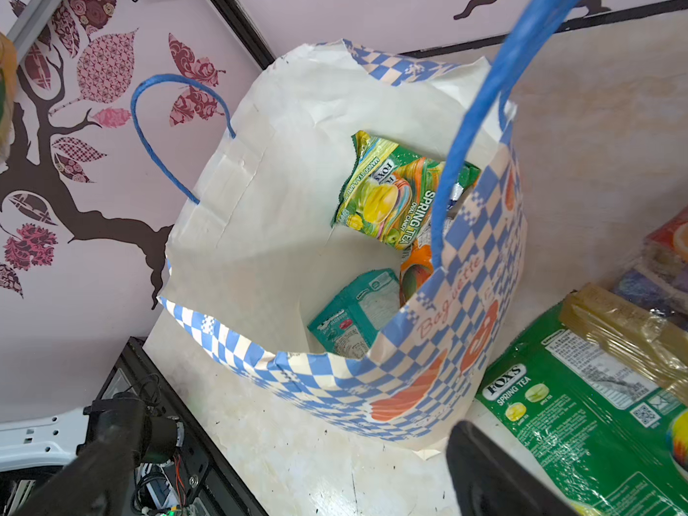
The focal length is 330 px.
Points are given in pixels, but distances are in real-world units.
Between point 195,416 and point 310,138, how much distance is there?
460mm

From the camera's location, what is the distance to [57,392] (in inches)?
24.06

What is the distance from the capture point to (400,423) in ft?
0.737

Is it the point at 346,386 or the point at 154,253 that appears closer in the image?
the point at 346,386

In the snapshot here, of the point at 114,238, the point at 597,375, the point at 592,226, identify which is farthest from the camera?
the point at 114,238

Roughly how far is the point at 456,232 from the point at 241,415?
450 mm

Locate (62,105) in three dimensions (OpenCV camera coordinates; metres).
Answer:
(-0.512, -0.260, 0.520)

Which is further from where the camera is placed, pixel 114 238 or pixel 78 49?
pixel 114 238

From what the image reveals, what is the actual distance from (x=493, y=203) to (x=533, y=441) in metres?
0.226

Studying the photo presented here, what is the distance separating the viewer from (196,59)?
0.694m

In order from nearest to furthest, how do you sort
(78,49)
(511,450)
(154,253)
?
1. (511,450)
2. (78,49)
3. (154,253)

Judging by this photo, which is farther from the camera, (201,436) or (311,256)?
(201,436)

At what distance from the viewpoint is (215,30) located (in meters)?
0.713

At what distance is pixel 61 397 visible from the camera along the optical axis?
61.8cm

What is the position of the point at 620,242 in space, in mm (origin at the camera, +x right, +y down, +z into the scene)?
(262, -14, 367)

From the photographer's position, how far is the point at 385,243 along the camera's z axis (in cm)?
43.7

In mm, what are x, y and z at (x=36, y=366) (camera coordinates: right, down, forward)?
(-621, 207, 570)

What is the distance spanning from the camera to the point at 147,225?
0.685 m

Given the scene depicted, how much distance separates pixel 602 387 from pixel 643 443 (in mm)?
38

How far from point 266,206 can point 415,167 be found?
0.172 m

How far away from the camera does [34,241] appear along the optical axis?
1.729 ft

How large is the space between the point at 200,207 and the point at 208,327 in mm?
134

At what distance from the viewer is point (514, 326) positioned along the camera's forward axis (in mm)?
376
